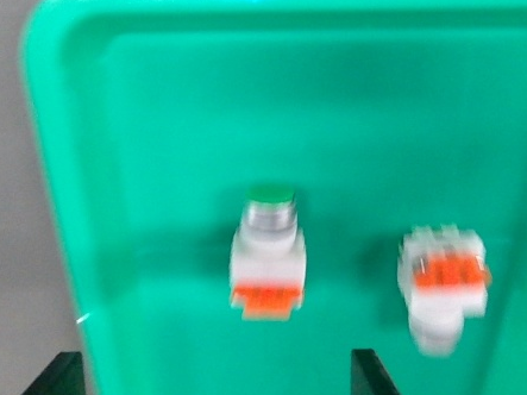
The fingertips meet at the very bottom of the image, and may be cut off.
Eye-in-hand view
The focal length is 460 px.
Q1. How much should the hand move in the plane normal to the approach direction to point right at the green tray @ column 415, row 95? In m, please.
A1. right by 0.09 meters and up by 0.11 meters

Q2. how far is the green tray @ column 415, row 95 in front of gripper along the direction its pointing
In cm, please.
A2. 6 centimeters

